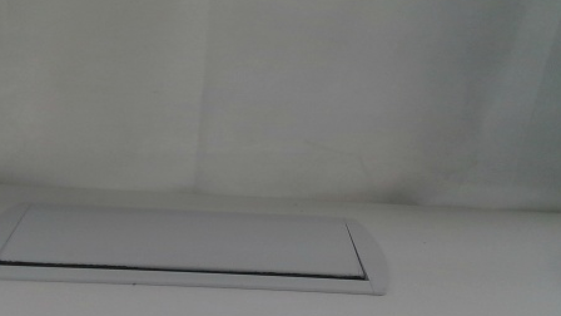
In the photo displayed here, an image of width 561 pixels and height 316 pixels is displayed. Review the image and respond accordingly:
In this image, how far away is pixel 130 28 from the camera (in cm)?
49.4

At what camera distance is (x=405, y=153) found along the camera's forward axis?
58.2 cm

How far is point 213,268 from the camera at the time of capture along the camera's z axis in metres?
0.448

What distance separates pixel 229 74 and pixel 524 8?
26.7 centimetres

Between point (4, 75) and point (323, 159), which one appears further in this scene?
point (323, 159)

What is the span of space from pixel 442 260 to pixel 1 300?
35.5 cm

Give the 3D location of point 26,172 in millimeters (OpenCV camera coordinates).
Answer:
(-254, 14, 555)

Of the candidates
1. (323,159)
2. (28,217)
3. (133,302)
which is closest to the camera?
(133,302)

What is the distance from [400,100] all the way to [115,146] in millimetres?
279

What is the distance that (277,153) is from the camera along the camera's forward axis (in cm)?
56.6

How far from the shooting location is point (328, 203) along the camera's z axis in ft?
1.917

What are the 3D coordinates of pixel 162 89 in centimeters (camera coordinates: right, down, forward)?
(-11.0, -6.4, 52.3)

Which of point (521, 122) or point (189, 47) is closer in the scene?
point (189, 47)

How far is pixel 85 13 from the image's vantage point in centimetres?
48.6

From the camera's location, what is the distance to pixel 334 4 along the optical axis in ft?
1.643

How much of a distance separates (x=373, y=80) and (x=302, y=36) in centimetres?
8.2

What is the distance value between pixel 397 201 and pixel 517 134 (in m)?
0.134

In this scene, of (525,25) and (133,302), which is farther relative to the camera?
(525,25)

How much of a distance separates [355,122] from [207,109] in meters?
0.144

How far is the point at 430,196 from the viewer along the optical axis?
1.997 ft

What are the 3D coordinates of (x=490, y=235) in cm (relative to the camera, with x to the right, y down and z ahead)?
(19.7, 7.3, 55.1)

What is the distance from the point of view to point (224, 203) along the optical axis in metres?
0.558

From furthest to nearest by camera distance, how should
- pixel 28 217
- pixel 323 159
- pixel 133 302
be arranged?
pixel 323 159
pixel 28 217
pixel 133 302
